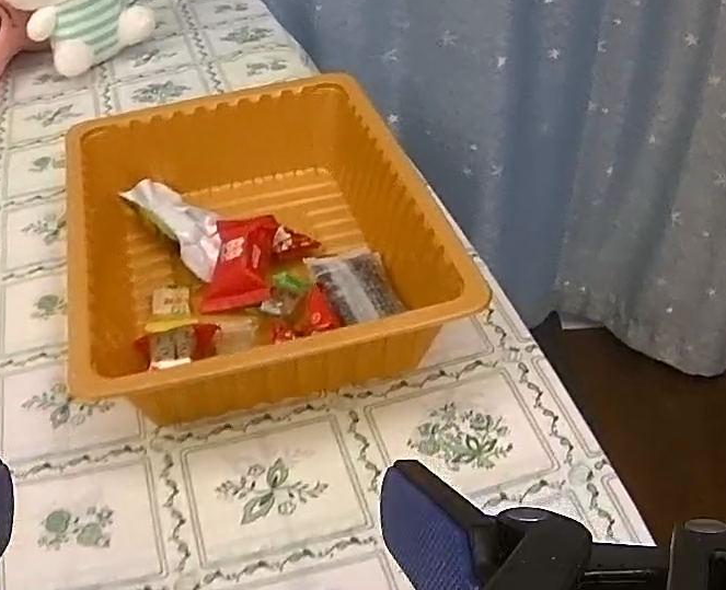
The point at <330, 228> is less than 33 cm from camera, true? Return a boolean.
False
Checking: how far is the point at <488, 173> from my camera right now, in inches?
47.0 in.
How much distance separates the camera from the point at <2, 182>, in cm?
61.4 cm.
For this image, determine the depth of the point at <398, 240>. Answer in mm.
501 mm.
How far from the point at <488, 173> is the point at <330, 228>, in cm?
67.4 cm.
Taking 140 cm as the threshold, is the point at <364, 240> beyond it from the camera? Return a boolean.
False
